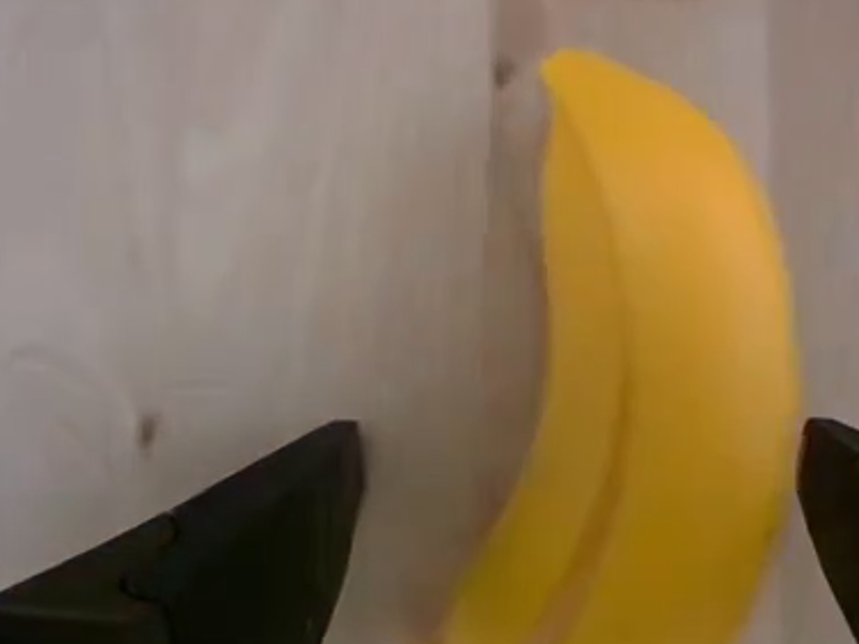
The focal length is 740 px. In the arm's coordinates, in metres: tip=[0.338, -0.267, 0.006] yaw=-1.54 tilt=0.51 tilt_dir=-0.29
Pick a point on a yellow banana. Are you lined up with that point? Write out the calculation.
Yellow banana: pixel (642, 399)
Spot straight below the gripper: (558, 453)
Offset right in the image: about 0.003 m
Offset up in the image: about 0.007 m
Image right, in the arm's axes = (cos(yaw), sin(yaw)) = (cos(-1.54), sin(-1.54)) = (0.031, -1.000)
Image up, in the arm's axes = (-sin(yaw), cos(yaw)) = (1.000, 0.031)
Move = offset right * image right + offset up * image up = 0.003 * (0.031, -1.000) + 0.007 * (1.000, 0.031) = (0.007, -0.003) m
Target = tip + move = (0.338, -0.267) + (0.007, -0.003) = (0.345, -0.270) m
Distance to move = sqrt(0.007^2 + (-0.003)^2) = 0.008 m
Lined up (within 0.02 m)? 0.008 < 0.02, so yes
